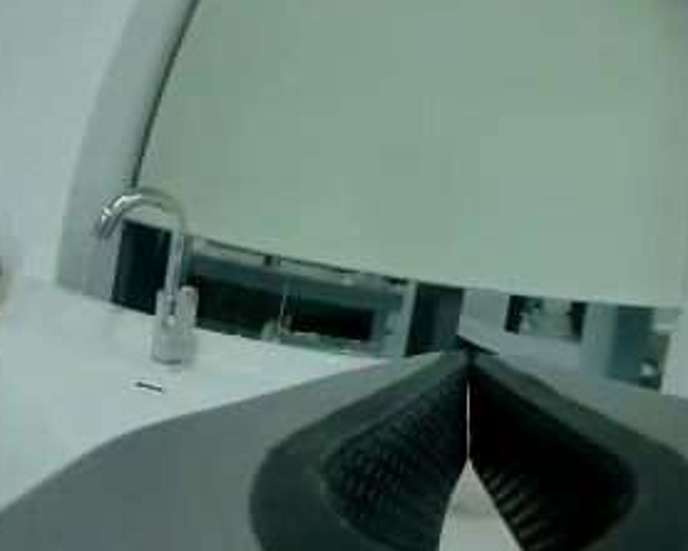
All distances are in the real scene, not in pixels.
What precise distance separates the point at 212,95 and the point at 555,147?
2.765 feet

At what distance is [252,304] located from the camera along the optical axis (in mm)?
1433

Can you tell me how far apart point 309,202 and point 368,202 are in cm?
13.0

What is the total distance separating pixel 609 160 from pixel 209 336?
103.9 cm

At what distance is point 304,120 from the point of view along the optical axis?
0.796 metres

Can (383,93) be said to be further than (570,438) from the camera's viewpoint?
Yes

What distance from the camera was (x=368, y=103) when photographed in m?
0.790

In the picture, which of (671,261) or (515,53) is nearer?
(515,53)

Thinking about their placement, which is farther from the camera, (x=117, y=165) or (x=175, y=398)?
(x=117, y=165)

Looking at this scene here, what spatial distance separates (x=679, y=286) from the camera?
891 millimetres

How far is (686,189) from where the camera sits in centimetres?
84.1

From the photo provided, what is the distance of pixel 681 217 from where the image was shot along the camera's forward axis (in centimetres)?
85.5

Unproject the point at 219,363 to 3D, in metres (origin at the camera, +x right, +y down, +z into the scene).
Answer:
(-0.200, 0.143, 0.640)

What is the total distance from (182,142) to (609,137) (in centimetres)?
109.2

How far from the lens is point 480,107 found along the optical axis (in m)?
0.793

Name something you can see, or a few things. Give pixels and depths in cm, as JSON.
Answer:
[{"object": "curved chrome tap", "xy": [175, 328], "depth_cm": 56.5}]

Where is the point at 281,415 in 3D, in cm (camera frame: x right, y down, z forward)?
(-1.3, 2.8, 8.0)

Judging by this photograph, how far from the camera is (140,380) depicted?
0.570 meters
